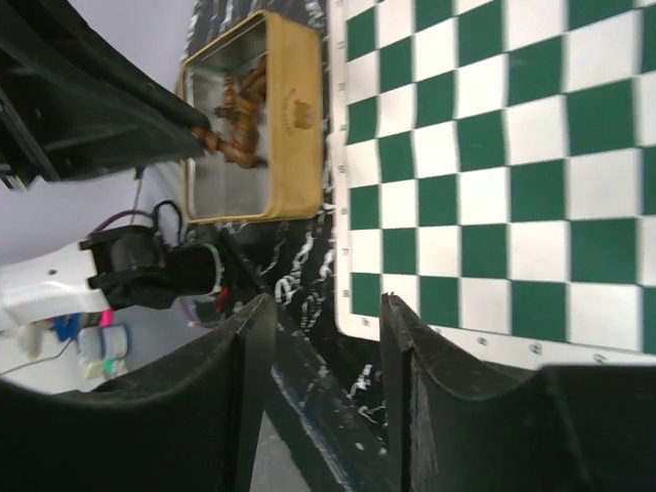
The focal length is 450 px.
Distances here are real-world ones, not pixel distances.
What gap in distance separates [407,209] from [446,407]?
0.30 metres

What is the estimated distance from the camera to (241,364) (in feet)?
0.31

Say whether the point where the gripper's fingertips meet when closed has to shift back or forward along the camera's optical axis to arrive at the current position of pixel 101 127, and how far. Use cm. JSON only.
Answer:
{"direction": "forward", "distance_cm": 8.9}

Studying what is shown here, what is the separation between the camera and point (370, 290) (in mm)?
377

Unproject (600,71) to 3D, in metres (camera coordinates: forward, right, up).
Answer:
(0.240, 0.152, 0.098)

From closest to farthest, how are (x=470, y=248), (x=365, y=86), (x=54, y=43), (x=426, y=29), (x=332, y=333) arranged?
(x=54, y=43) → (x=470, y=248) → (x=426, y=29) → (x=365, y=86) → (x=332, y=333)

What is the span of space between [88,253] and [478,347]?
0.39 metres

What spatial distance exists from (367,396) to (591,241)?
226 mm

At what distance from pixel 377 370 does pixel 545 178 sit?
0.676 ft

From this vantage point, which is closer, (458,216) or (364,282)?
(458,216)

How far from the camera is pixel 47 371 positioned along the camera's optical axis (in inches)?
40.11

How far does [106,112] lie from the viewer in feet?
0.76

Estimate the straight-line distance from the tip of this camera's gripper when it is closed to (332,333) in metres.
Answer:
0.28

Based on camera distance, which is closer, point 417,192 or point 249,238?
point 417,192

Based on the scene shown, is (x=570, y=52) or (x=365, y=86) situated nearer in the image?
(x=570, y=52)

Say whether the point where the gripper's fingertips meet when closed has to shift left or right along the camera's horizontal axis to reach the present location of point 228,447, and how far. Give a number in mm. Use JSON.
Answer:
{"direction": "left", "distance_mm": 18}

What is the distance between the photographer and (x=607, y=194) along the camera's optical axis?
0.24 meters

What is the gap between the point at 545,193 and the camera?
26.5 centimetres

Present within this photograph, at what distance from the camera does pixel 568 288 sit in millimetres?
257

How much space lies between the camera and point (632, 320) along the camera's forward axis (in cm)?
23.2

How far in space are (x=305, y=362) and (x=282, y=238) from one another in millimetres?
130

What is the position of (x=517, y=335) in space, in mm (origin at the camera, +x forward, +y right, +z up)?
(281, 123, -58)

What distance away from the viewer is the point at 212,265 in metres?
0.55

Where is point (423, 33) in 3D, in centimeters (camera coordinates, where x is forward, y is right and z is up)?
(32.9, 7.2, 15.8)

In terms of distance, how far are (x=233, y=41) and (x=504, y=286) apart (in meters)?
0.36

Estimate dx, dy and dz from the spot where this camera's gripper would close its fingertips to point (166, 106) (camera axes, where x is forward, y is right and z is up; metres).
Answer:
(0.100, -0.088, 0.096)

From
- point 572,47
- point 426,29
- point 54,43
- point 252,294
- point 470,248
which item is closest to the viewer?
point 54,43
